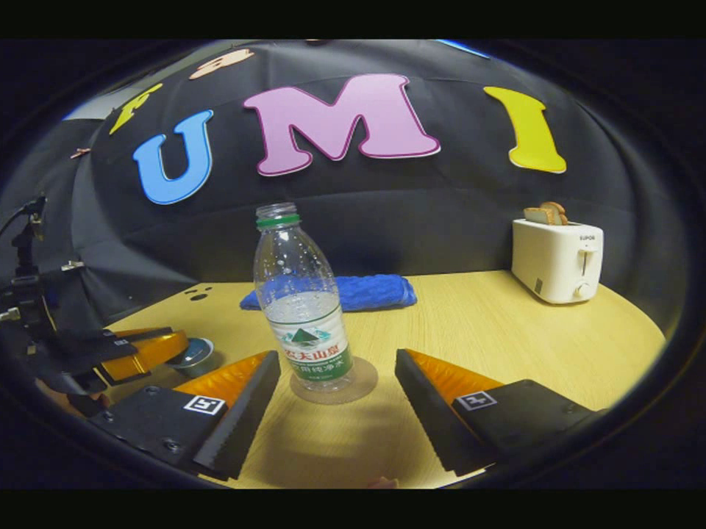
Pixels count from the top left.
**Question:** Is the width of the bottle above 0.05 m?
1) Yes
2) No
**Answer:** 1

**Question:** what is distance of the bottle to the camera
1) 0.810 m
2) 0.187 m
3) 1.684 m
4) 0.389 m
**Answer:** 2

